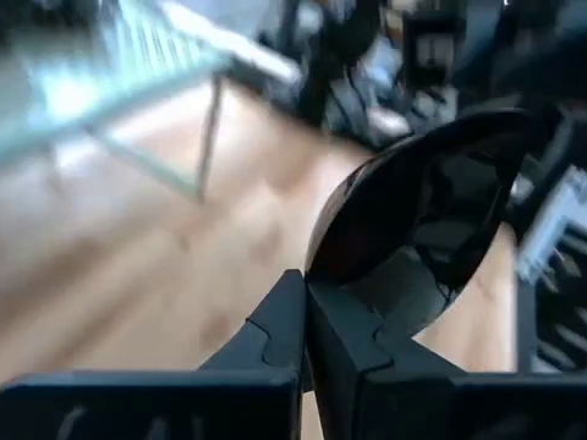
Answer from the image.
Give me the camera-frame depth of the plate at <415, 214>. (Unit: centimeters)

around 11.5 cm

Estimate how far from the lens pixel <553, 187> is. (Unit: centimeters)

around 52.7 cm

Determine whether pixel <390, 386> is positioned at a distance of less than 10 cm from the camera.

yes

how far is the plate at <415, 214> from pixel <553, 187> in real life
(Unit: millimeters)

around 512 mm

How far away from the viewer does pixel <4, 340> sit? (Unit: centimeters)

around 25.7 cm

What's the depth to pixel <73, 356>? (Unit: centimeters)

around 26.6 cm

